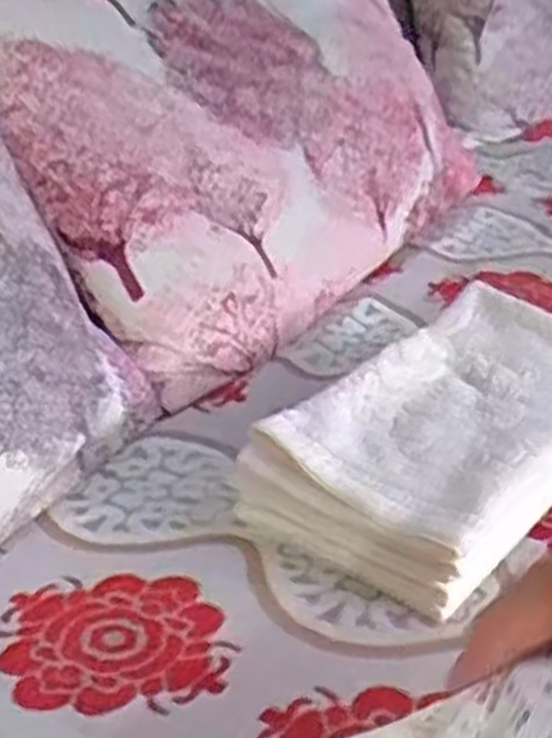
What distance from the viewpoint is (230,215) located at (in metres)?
0.940

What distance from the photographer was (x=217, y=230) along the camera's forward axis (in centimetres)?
93.1

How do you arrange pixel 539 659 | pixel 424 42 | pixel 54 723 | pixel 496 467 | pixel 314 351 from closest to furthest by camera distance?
pixel 539 659, pixel 54 723, pixel 496 467, pixel 314 351, pixel 424 42

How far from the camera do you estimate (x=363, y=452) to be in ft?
2.294

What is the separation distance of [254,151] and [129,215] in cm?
14.4

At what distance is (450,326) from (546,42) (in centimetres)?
72.6

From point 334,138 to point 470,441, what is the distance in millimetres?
458

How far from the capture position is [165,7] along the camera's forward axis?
38.03 inches

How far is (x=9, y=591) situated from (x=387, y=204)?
615 millimetres

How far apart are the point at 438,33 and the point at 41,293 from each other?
0.859 m

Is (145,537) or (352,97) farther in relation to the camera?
(352,97)

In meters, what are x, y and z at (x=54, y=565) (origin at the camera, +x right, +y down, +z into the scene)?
(-0.166, 0.149, 0.727)

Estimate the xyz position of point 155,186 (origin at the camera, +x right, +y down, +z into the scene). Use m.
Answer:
(-0.110, -0.167, 0.908)

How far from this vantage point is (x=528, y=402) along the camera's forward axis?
0.751m

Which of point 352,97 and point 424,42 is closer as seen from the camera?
point 352,97

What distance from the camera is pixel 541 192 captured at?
132.4 centimetres

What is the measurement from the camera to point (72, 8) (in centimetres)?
90.3

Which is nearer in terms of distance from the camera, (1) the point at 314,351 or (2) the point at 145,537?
(2) the point at 145,537

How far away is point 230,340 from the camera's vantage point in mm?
936

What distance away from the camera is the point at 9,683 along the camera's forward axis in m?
0.630

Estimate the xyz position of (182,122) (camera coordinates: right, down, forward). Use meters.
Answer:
(-0.085, -0.227, 0.917)

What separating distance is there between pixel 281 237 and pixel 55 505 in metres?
0.352

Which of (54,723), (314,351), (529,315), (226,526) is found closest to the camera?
(54,723)
